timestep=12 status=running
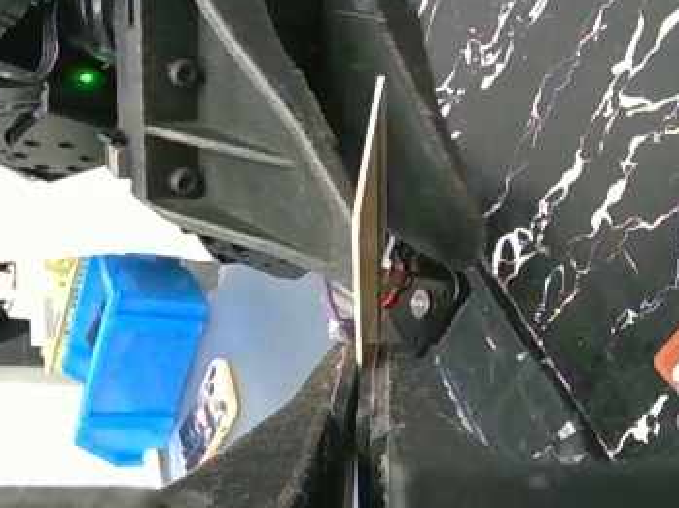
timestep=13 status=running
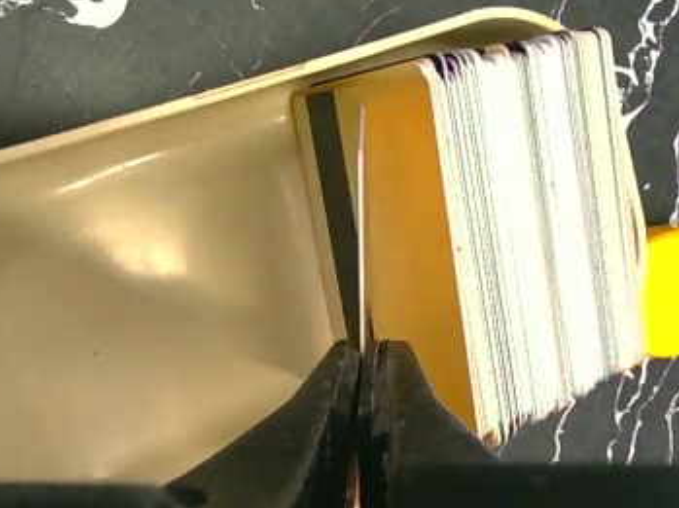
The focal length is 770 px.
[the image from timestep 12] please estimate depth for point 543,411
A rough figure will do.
405 mm
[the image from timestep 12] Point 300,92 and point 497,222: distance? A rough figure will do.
293 mm
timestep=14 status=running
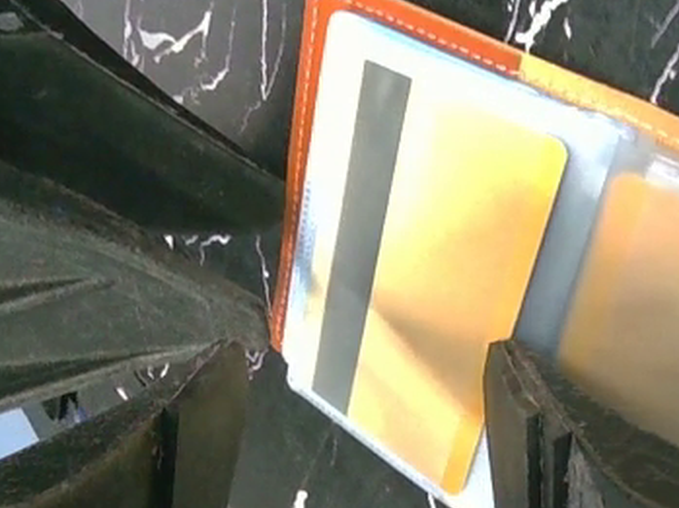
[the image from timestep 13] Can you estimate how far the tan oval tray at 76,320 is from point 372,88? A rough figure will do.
88 mm
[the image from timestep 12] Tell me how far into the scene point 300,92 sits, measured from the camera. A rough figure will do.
183 mm
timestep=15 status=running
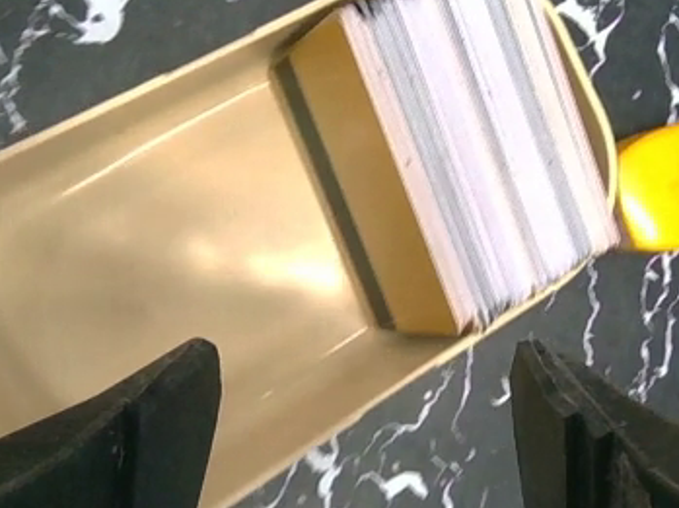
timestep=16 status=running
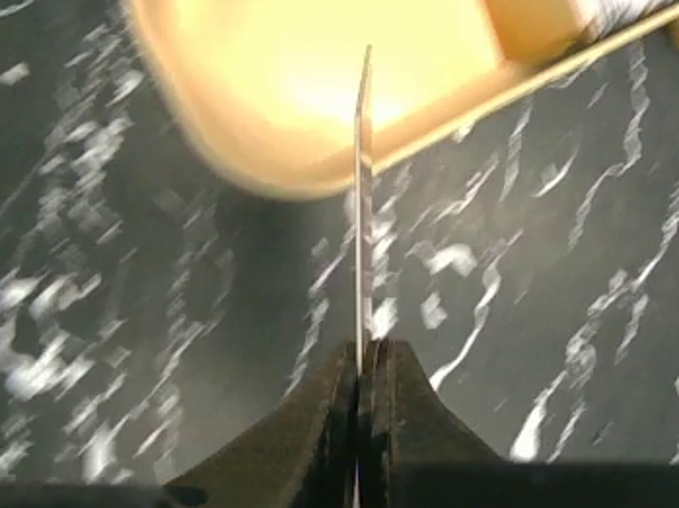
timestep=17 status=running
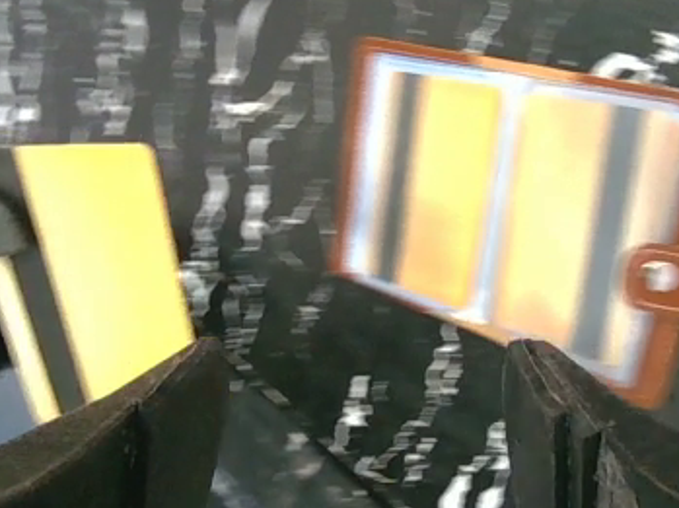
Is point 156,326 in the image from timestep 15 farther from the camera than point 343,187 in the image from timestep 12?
yes
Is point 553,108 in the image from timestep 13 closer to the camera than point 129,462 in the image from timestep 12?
yes
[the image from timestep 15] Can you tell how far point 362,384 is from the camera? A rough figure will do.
216 mm
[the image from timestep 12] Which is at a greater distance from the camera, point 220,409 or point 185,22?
point 220,409
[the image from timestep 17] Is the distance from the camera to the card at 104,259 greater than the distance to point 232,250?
no
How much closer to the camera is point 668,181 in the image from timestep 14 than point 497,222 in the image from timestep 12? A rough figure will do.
339 mm
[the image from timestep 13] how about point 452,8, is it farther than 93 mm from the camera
yes
